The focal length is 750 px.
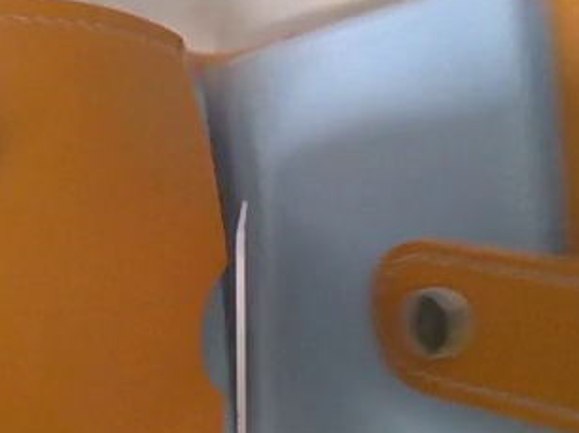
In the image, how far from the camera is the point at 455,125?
11.1 cm

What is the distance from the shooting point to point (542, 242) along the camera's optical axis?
4.06 inches

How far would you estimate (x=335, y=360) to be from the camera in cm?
13.0

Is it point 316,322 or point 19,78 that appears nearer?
point 19,78

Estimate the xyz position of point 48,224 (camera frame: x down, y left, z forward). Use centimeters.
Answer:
(0.1, 3.4, 10.4)

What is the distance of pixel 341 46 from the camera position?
0.122m

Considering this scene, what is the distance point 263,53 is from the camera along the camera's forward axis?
13.6 centimetres

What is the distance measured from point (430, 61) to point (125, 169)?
0.159 feet

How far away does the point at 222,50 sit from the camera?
15.2 cm

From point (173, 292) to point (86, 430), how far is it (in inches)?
0.98

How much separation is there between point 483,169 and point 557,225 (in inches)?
0.51

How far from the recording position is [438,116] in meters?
0.113

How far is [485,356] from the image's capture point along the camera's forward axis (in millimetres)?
105

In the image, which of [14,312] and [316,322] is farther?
[316,322]

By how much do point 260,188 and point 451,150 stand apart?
39 millimetres

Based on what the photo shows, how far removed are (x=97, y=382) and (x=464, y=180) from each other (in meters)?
0.061

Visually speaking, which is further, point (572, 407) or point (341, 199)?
point (341, 199)

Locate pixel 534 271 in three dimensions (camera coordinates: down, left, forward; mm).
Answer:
(7, -32, 100)

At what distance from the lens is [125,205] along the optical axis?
0.112 m

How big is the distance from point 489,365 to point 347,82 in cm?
4.9

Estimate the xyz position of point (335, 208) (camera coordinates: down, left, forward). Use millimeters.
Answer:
(-1, -8, 127)
